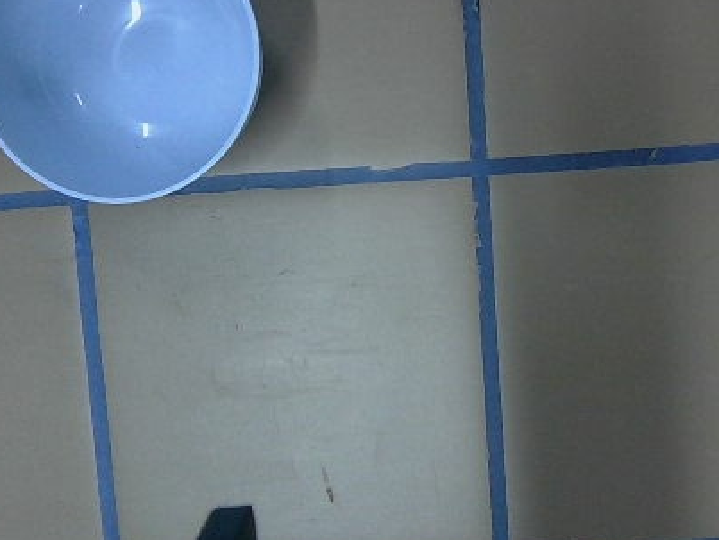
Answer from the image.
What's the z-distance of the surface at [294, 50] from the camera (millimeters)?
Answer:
475 millimeters
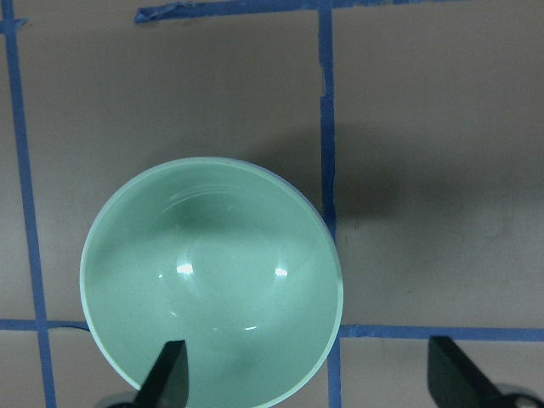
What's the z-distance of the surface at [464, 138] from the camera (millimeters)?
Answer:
272 millimeters
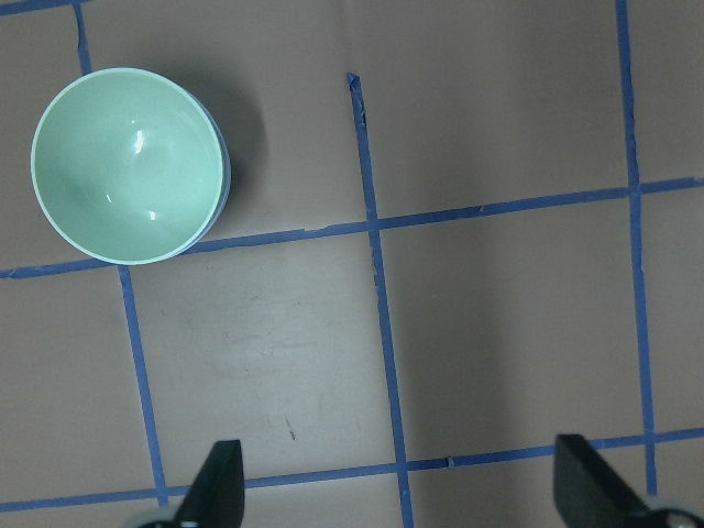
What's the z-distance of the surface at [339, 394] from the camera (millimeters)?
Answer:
486 millimeters
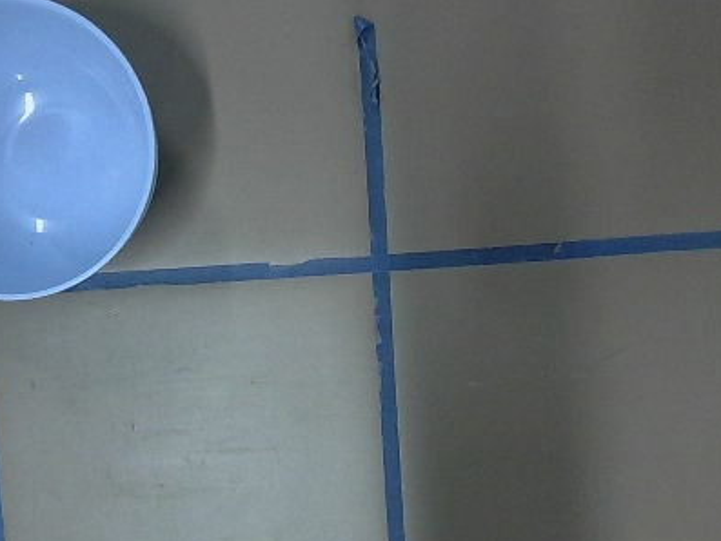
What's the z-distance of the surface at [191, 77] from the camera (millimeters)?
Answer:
475 millimeters
